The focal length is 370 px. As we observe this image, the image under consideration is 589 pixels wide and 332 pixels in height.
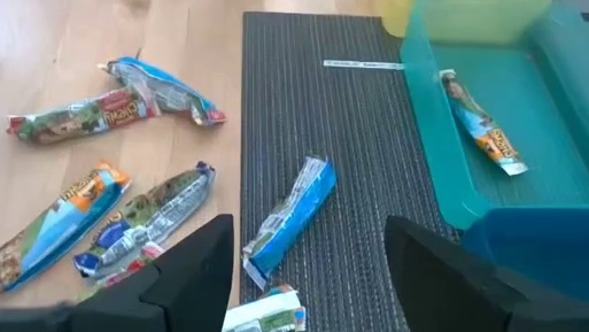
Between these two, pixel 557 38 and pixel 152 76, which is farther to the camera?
pixel 557 38

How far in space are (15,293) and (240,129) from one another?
0.781ft

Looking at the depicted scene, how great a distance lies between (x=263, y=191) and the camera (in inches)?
13.63

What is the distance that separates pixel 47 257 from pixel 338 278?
0.778ft

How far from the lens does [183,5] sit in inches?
18.35

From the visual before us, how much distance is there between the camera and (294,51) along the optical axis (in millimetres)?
444

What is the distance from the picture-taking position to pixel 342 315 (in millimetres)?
298

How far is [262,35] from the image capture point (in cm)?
45.2

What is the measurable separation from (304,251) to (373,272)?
0.062 meters

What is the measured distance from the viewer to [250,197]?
0.342m

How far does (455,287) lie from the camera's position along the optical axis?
0.072m

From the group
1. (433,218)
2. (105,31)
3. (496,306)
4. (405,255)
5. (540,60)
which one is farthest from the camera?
(540,60)

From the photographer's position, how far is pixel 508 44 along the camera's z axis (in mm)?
476

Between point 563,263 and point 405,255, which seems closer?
point 405,255

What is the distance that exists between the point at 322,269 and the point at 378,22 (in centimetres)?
33.2

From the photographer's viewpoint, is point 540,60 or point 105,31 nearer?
point 105,31

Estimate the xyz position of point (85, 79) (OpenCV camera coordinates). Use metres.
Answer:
(-0.227, -0.093, 0.391)

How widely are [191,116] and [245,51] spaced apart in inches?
4.44

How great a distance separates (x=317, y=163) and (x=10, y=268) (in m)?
0.259

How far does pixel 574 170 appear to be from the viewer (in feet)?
1.284

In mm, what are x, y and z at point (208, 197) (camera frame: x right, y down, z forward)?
(-80, 29, 337)

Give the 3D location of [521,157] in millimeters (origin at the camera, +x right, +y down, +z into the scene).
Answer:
(236, -8, 394)

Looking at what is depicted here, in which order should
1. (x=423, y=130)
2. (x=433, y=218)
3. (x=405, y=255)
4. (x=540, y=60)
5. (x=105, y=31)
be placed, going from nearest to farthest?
(x=405, y=255), (x=433, y=218), (x=423, y=130), (x=105, y=31), (x=540, y=60)
